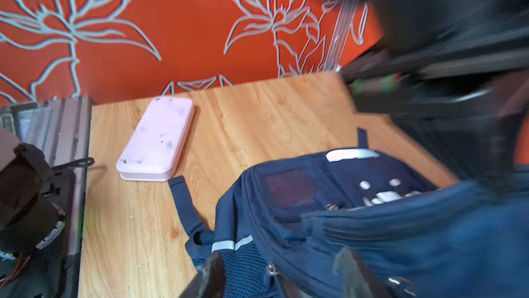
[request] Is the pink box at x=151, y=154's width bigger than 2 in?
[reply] Yes.
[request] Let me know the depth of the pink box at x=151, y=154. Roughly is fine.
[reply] 0.39 m or so.
